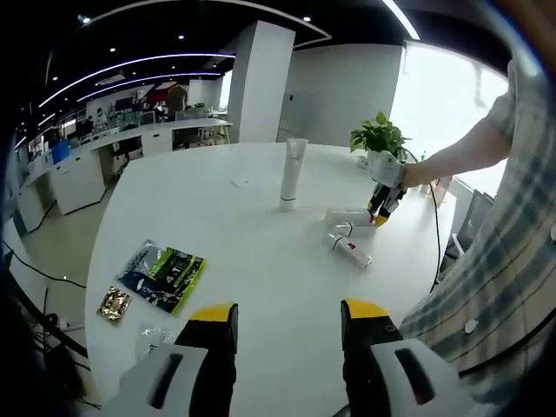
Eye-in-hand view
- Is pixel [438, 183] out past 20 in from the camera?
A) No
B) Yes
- B
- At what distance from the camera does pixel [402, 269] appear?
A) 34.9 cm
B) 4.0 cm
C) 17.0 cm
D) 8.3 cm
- A
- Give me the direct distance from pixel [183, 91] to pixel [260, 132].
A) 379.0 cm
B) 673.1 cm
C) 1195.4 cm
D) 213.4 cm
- D
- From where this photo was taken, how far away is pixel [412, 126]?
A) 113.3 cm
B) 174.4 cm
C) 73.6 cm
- B
